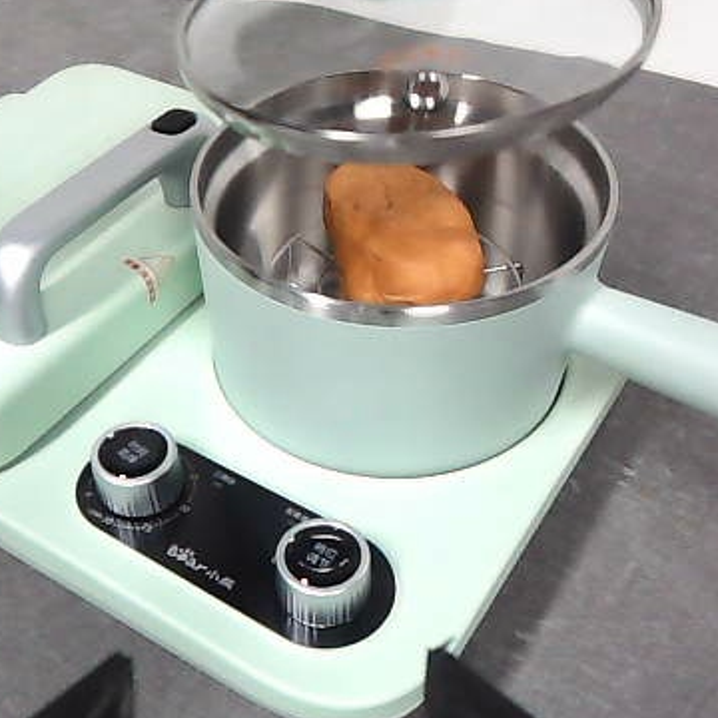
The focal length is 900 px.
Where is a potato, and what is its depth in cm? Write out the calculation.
Location: (401, 230)
Opposite edges: (328, 234), (479, 234)
Apparent size = 479 - 328 = 151 px
Actual size: about 5.8 cm
Distance from the camera = focal length * actual size / apparent size = 900 * 5.8 / 151 = 34.6 cm
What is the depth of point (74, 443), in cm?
37.2
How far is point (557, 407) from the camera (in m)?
0.38
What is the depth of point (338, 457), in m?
0.35
